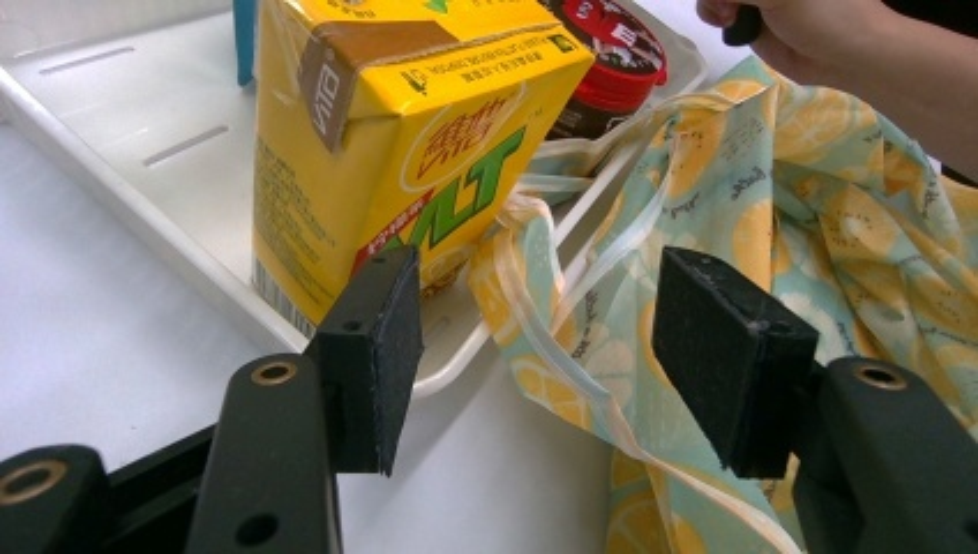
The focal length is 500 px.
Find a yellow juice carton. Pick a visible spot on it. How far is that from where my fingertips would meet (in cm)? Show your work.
Where the fingertips would meet: pixel (533, 286), depth ~ 11.2 cm
Yellow juice carton: pixel (393, 139), depth ~ 9.1 cm
Forward = object depth - fingertip depth = 9.1 - 11.2 = -2.1 cm
Right of the fingertips ~ -2.7 cm
Down from the fingertips ~ -2.7 cm
Total distance = sqrt(forward**2 + right**2 + down**2) = sqrt((-2.1)**2 + (-2.7)**2 + (-2.7)**2) = 4.4 cm
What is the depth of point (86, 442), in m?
0.136
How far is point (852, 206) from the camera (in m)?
0.285
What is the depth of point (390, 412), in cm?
7.9
